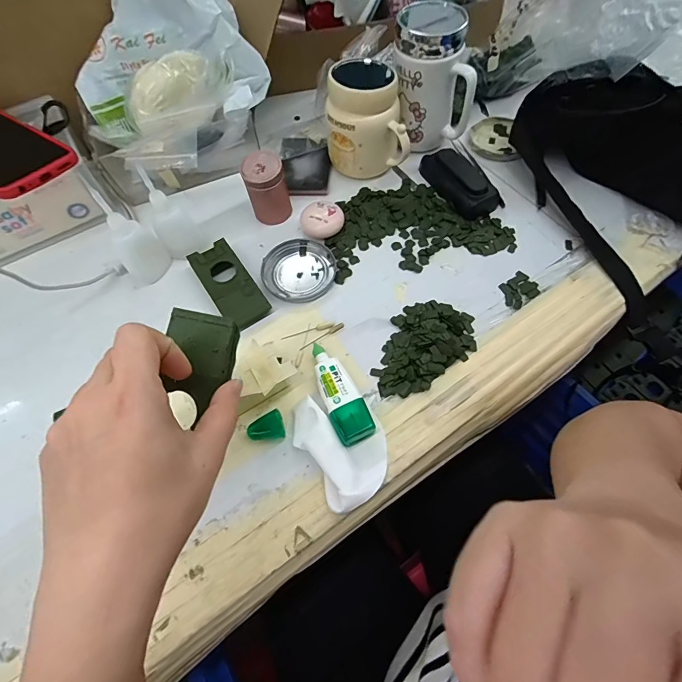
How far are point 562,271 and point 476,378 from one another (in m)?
0.169

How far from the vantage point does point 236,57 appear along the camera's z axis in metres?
0.440

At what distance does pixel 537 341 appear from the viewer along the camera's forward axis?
36.7cm

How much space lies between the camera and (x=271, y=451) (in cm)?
34.2

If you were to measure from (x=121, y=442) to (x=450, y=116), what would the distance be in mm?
502

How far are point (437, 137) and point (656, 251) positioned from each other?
0.933 ft

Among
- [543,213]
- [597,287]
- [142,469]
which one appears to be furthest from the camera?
[543,213]

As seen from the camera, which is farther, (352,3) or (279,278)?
(352,3)

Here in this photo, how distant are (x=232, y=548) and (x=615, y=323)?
1.345 ft

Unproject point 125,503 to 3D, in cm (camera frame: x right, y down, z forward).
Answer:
(-9.1, 6.9, 17.2)

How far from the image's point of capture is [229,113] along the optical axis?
1.441 feet

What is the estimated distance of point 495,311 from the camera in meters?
0.388

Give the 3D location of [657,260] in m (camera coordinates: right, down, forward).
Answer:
(0.342, -0.088, 0.401)

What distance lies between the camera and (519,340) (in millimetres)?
367

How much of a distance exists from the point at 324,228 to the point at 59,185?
0.288 metres

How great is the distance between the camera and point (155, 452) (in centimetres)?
18.2

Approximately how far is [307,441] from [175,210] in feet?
0.885

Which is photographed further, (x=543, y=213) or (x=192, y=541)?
(x=543, y=213)

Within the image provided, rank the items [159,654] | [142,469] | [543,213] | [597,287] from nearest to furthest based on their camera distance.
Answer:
[142,469]
[159,654]
[597,287]
[543,213]

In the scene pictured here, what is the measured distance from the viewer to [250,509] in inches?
12.77

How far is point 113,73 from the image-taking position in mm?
438

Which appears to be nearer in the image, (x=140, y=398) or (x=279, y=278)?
(x=140, y=398)

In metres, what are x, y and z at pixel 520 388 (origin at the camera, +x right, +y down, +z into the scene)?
(0.165, 0.043, 0.350)
